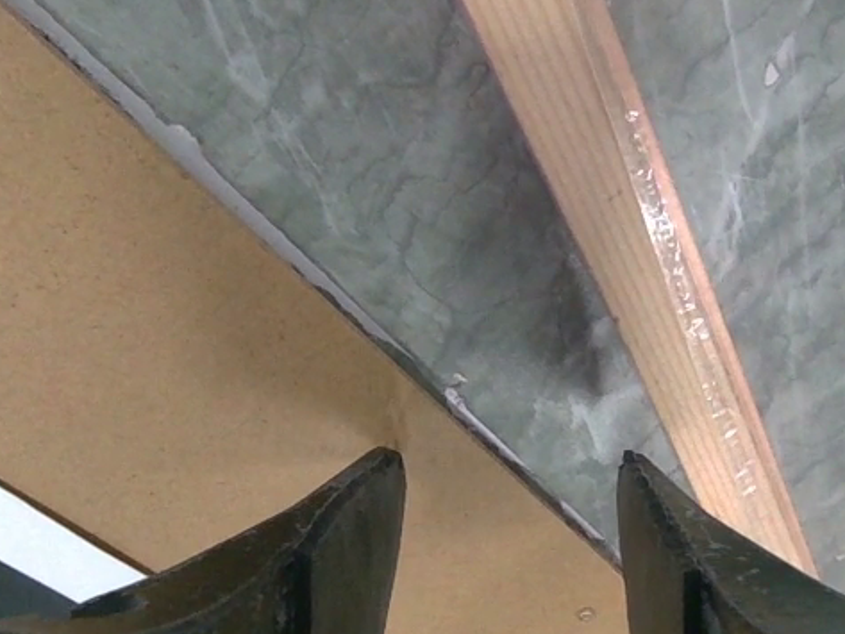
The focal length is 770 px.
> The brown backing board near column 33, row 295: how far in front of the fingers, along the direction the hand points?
0.9cm
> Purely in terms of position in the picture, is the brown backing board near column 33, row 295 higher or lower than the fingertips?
higher
